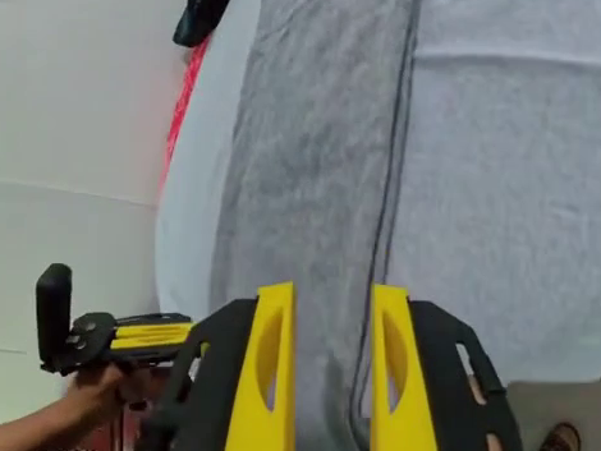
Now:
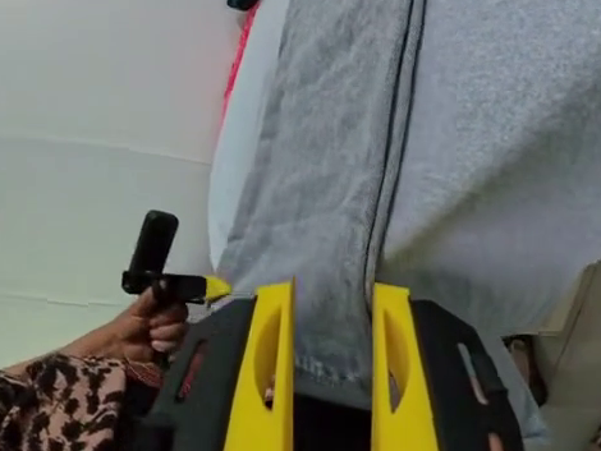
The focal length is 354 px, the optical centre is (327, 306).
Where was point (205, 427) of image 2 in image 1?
on the gripper
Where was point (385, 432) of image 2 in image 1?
on the gripper
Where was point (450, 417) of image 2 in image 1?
on the gripper
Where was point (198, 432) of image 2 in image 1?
on the gripper
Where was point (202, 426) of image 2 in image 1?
on the gripper
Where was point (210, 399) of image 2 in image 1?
on the gripper
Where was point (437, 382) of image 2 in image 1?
on the gripper
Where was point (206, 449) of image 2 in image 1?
on the gripper
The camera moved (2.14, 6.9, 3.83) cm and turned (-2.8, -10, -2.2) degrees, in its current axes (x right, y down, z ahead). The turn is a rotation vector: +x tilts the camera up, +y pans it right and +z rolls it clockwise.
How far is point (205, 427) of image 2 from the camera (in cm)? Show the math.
Match in image 1: it moves with the camera, so can't triangulate
Depth by eye ≈ 7.2 cm
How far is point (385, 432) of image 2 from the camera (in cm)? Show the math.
Match in image 1: it moves with the camera, so can't triangulate
Depth by eye ≈ 7.3 cm
